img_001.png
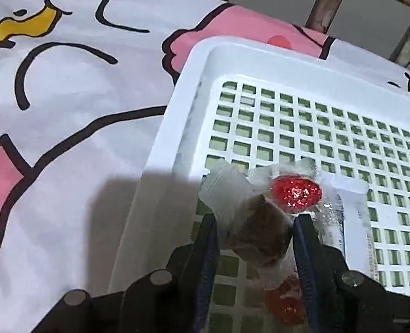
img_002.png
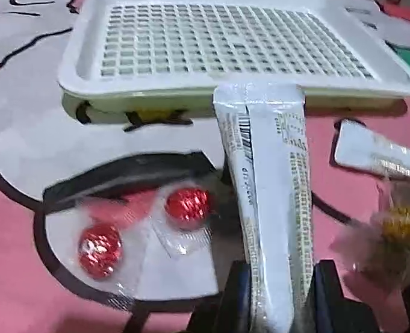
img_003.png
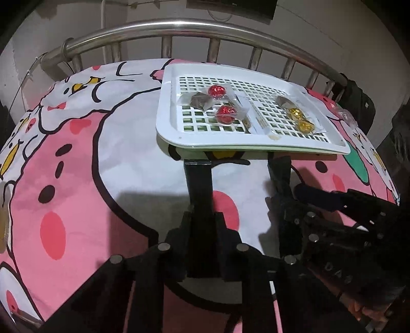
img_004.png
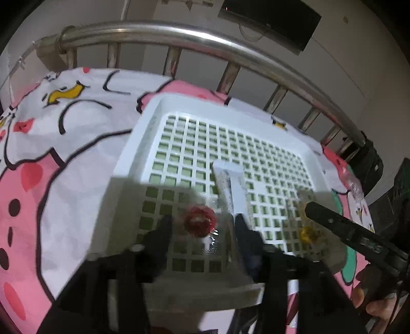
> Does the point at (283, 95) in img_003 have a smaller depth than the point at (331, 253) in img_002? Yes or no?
no
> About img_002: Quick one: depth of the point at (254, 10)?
43.5 cm
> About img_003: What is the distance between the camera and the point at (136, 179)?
13.9 cm
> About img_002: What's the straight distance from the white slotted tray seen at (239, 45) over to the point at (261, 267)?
28.3 cm
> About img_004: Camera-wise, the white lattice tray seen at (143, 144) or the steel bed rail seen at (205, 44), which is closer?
the white lattice tray
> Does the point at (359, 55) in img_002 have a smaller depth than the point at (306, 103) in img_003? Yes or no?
no
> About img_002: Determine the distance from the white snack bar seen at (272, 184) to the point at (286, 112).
3.6 cm
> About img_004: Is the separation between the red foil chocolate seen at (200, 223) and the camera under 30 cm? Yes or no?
yes
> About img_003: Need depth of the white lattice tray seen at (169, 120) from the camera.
14.4 cm
